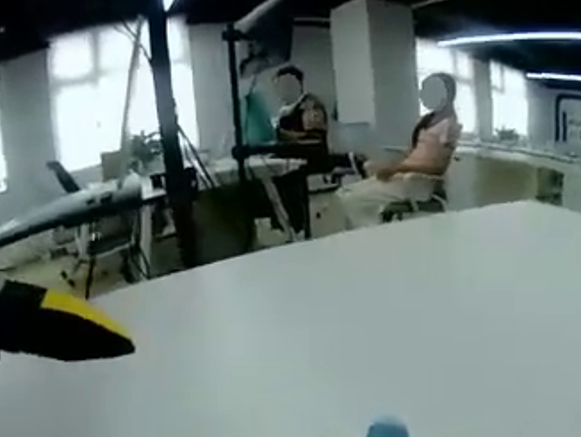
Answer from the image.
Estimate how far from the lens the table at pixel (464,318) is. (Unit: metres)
~0.29 m

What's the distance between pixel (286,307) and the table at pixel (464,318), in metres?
~0.16 m

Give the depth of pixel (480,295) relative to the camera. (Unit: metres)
~0.33 m

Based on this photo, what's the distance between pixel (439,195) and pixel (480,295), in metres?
~1.92 m

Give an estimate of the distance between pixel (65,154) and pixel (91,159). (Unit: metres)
~0.33 m

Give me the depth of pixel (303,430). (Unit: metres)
~0.18 m

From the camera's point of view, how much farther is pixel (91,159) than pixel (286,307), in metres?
~3.36 m

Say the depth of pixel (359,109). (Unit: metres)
~4.04 m

